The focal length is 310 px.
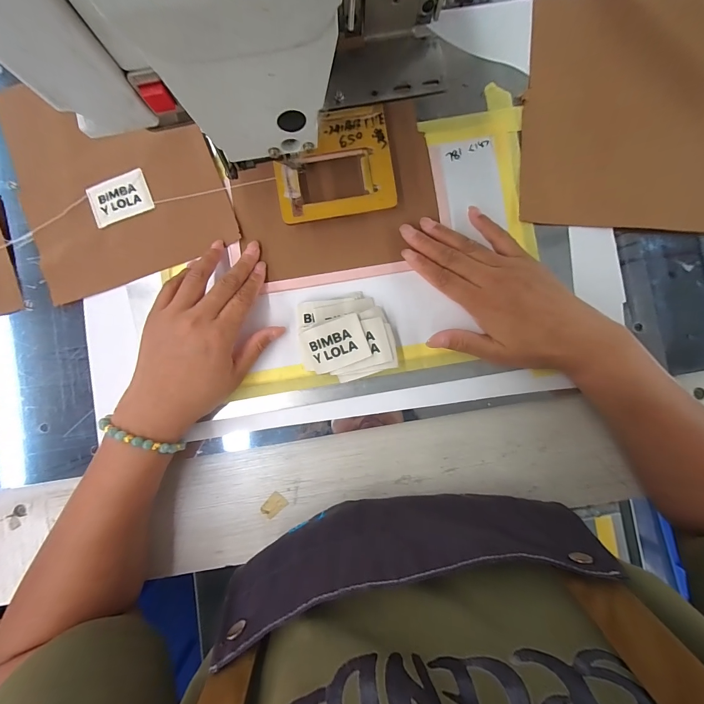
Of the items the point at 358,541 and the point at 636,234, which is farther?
the point at 636,234

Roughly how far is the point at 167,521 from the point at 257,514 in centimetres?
8.9

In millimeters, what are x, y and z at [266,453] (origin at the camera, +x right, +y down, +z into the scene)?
(-87, 103, 317)

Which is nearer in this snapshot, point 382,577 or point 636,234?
point 382,577

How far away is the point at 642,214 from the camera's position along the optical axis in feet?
0.963

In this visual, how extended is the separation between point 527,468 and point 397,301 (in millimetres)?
211

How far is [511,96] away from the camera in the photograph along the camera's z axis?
0.999 ft

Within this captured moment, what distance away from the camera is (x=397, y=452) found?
313 millimetres

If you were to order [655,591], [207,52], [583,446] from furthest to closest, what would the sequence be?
1. [583,446]
2. [655,591]
3. [207,52]

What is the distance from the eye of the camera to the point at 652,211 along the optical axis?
0.958 ft

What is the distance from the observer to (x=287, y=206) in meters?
0.283

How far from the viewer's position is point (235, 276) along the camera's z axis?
0.278m

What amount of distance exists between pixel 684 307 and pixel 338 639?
402 mm

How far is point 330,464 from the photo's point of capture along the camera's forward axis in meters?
0.313

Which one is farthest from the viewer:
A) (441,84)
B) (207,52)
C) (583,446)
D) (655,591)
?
(583,446)

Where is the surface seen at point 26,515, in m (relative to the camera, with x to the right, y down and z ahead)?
(-0.331, 0.166, 0.319)

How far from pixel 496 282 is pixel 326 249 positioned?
0.518 feet

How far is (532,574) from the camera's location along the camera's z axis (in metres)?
0.187

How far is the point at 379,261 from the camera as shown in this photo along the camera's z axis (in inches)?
11.84

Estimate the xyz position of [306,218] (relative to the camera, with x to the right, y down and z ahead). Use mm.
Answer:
(-42, -122, 286)

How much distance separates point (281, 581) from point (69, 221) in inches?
14.30

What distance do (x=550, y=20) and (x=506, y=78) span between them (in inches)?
2.73

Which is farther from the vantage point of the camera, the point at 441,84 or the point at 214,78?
the point at 441,84
